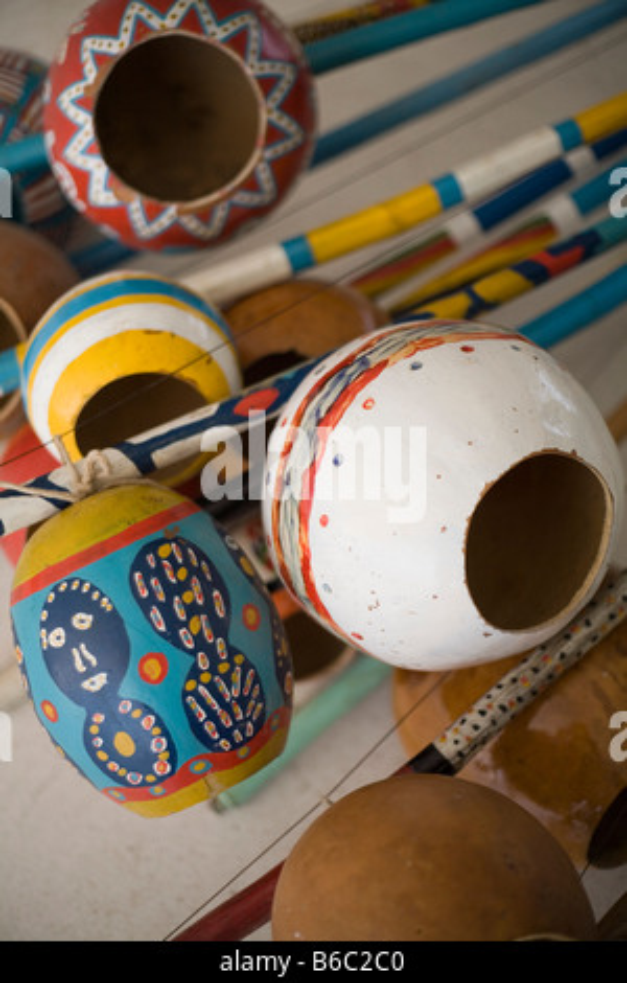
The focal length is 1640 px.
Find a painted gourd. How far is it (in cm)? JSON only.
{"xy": [149, 647], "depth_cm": 73.0}
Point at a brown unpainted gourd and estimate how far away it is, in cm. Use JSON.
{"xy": [427, 871], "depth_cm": 68.0}
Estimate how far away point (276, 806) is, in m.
0.904
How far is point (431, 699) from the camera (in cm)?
87.0
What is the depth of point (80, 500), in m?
0.776
